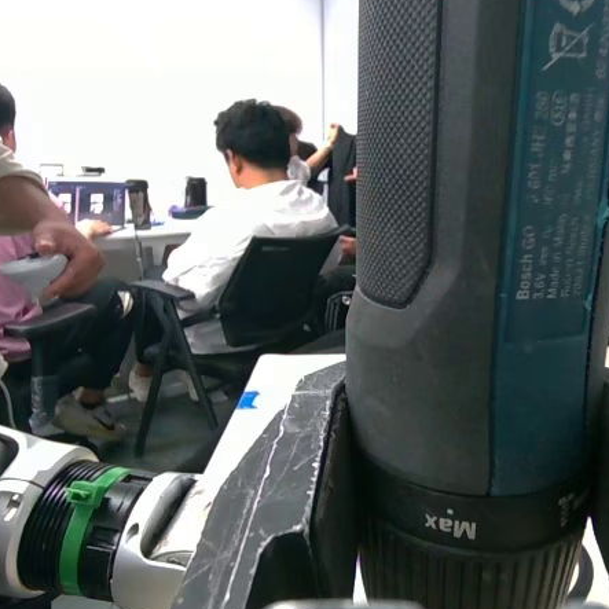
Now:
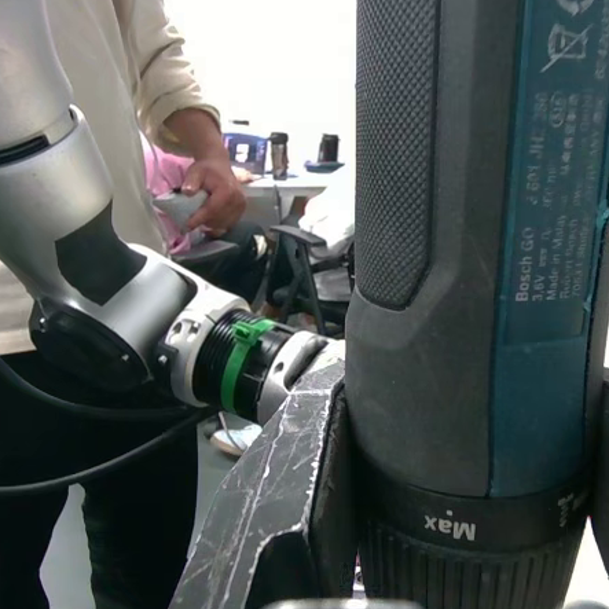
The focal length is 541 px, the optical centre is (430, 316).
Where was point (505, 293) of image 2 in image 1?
moved
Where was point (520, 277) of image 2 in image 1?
moved
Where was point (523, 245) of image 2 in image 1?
moved
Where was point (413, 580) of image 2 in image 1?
on the gripper
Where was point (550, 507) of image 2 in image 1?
on the gripper
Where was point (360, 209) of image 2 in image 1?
on the gripper
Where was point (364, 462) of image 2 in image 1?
on the gripper
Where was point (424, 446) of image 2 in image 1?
on the gripper
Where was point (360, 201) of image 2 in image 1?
on the gripper
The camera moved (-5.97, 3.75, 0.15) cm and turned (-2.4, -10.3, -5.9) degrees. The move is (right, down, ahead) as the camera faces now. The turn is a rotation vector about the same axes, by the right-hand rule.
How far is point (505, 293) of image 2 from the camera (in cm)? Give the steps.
Match in image 1: it moved, so can't triangulate
Estimated depth ≈ 6.3 cm
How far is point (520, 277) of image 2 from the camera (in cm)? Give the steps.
Match in image 1: it moved, so can't triangulate
Estimated depth ≈ 6.3 cm
